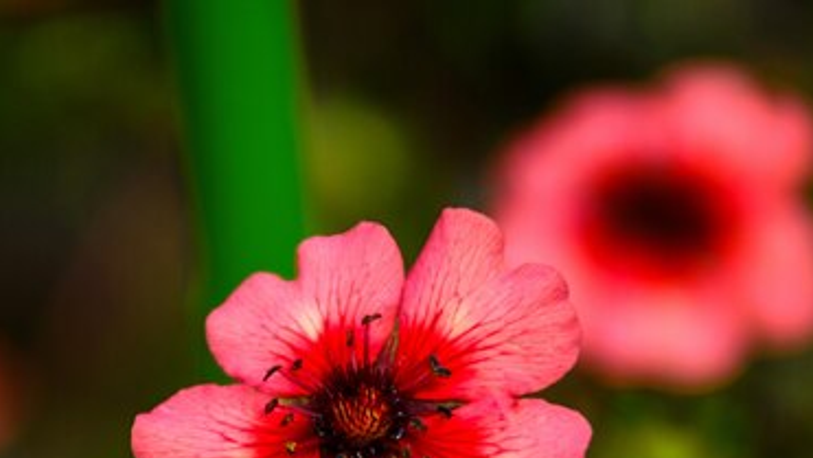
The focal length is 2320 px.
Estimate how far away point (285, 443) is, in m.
0.128
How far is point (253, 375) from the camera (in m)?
0.125
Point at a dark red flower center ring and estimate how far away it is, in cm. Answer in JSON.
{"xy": [362, 410], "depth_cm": 12.8}
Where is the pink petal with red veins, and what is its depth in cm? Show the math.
Pixel: (310, 310)
Endpoints: (220, 362), (399, 253)
Apparent size = sqrt((399 - 220)**2 + (362 - 253)**2) = 210 px
Actual size ~ 1.1 cm
Distance from the camera = focal length * actual size / apparent size = 2320 * 1.1 / 210 = 12.2 cm
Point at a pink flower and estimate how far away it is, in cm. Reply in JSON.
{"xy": [373, 430], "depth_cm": 12.8}
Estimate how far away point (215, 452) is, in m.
0.123
